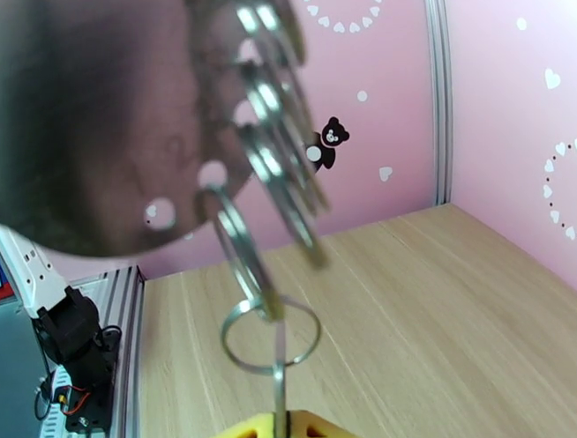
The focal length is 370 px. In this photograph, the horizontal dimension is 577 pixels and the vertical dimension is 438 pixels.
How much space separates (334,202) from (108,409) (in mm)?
609

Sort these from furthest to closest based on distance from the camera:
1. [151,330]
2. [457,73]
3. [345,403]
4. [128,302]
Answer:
[457,73], [128,302], [151,330], [345,403]

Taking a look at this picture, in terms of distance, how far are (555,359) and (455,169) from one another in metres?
0.54

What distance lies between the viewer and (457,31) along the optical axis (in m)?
0.67

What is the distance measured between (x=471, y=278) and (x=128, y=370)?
558 millimetres

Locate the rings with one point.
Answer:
[266, 152]

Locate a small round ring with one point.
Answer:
(270,333)

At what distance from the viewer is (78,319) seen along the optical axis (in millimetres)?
386

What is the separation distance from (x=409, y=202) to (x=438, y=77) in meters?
0.31

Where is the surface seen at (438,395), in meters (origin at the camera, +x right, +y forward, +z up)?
(0.179, 0.372, -0.204)

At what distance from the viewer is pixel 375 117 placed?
772 millimetres

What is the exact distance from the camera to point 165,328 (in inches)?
21.43

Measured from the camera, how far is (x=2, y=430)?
0.33 meters

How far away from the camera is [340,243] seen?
28.16 inches

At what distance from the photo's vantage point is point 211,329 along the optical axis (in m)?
0.53

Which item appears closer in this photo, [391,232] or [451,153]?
[391,232]

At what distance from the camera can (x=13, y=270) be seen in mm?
329

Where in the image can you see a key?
(279,390)

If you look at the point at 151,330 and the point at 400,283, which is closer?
the point at 151,330

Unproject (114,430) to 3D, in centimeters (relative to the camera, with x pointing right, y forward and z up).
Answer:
(-21.8, 36.5, -26.0)
